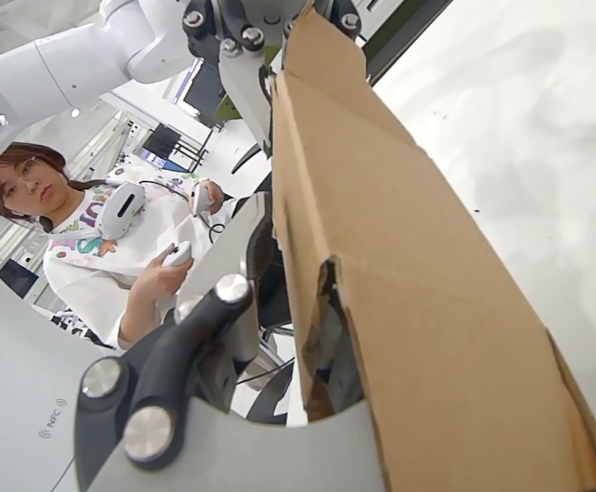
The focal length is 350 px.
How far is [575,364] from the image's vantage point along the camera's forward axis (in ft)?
0.595

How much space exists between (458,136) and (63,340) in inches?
19.82

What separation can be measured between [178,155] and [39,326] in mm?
4689

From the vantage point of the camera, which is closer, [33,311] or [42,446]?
[42,446]

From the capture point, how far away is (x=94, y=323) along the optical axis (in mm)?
858

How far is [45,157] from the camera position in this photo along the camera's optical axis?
2.752 feet

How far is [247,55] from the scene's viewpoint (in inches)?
5.63

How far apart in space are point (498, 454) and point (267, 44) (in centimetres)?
18.1

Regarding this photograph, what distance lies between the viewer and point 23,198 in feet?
2.669

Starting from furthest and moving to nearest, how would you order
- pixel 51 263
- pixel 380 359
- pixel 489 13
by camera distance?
pixel 51 263 > pixel 489 13 > pixel 380 359

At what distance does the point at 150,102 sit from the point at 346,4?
5.238m

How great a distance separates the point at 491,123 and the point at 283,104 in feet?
0.882

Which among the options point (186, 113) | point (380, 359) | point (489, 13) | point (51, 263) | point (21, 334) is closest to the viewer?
point (380, 359)

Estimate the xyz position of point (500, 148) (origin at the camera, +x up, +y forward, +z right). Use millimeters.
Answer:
(80, 274, 168)

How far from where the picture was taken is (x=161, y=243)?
891mm

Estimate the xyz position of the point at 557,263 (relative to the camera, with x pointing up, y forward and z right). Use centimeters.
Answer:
(-1.1, 20.7, 15.6)

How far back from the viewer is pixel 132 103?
4.491 metres

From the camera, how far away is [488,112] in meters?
0.299

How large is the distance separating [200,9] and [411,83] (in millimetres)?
370

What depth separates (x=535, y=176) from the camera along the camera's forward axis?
23.8cm

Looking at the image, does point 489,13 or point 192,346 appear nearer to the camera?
point 192,346

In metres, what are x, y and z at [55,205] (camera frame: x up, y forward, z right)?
(0.101, 0.861, -0.608)
